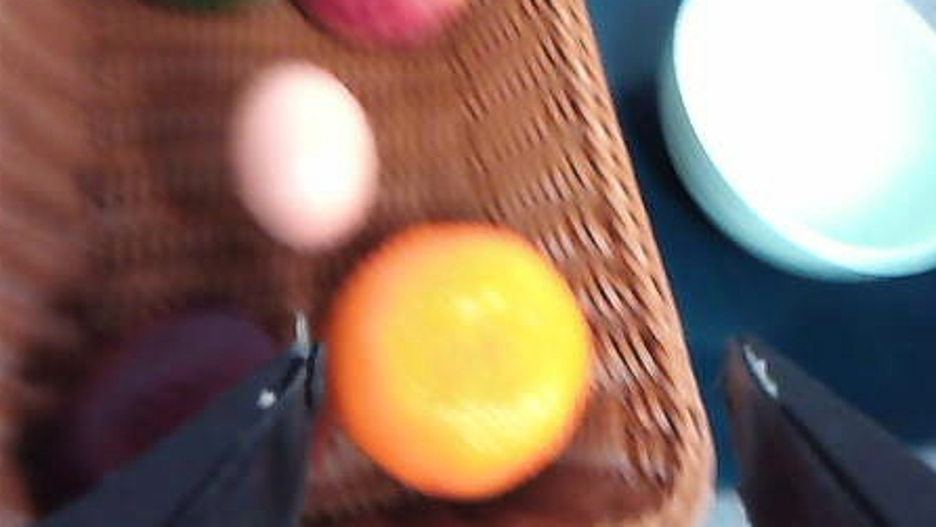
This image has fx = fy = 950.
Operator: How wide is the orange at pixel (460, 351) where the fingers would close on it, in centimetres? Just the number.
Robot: 7.9
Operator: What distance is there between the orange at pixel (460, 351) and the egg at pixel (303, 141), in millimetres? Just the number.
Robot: 86
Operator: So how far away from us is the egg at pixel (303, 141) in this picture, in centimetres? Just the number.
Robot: 29.8
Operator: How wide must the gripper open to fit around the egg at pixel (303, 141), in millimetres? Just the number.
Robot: 45
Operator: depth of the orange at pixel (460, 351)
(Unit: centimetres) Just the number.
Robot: 26.1
